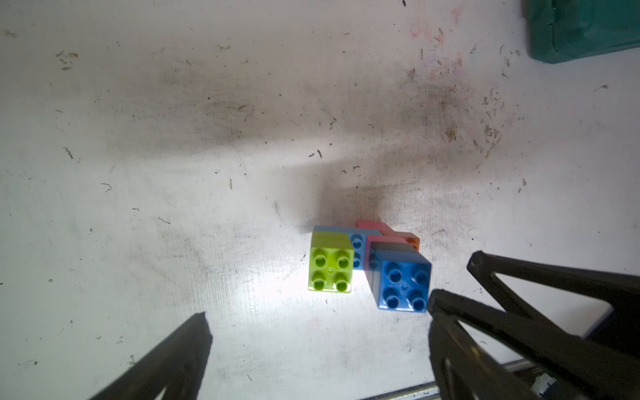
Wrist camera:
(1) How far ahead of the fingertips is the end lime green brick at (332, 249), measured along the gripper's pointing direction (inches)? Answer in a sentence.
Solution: The end lime green brick at (332, 249) lies ahead of the gripper tips, along the gripper axis, by 3.1in.
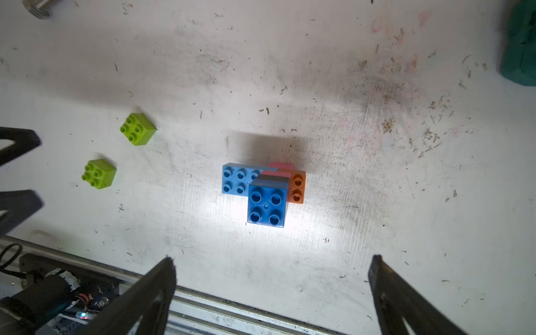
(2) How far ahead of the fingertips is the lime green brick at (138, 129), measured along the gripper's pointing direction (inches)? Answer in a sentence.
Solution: The lime green brick at (138, 129) lies ahead of the gripper tips, along the gripper axis, by 7.6in.
